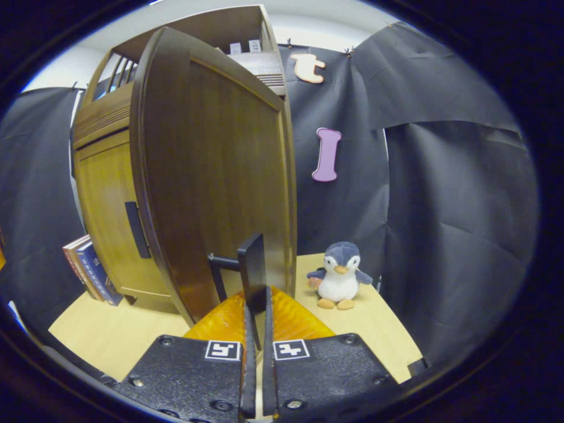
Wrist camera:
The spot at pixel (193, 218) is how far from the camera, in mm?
121 millimetres.
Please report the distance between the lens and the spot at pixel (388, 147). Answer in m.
0.803 metres.
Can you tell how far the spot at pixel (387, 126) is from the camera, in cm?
71.8 centimetres.
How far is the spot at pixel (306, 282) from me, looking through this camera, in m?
0.616 metres.
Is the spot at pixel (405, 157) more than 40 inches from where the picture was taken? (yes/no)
No.
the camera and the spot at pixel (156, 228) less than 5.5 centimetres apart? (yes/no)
No.
